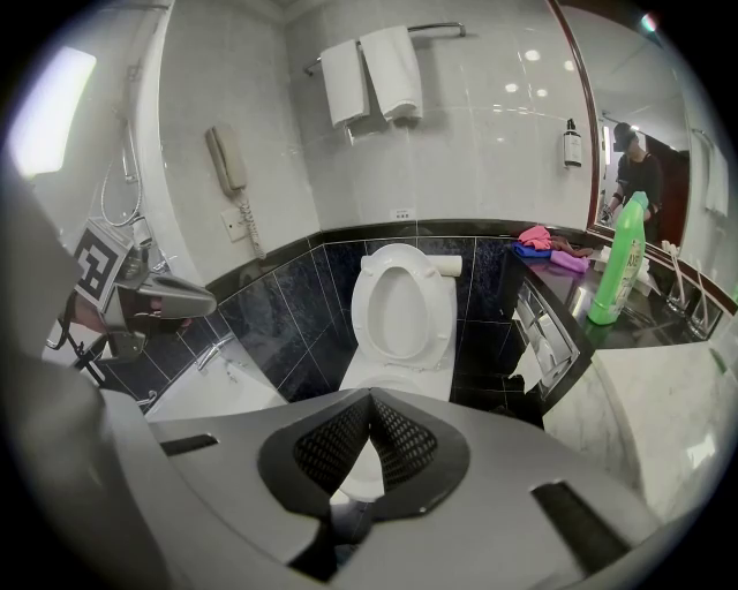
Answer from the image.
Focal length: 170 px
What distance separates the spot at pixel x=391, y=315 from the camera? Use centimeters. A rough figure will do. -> 63 centimeters
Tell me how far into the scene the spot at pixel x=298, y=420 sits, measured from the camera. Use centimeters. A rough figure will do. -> 6 centimeters
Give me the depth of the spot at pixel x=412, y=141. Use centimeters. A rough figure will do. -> 48 centimeters
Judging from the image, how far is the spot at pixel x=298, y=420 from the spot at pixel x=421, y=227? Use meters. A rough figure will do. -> 0.71 meters
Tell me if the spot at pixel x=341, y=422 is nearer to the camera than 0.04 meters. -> No
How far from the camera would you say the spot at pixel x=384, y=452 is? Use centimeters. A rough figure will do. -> 8 centimeters
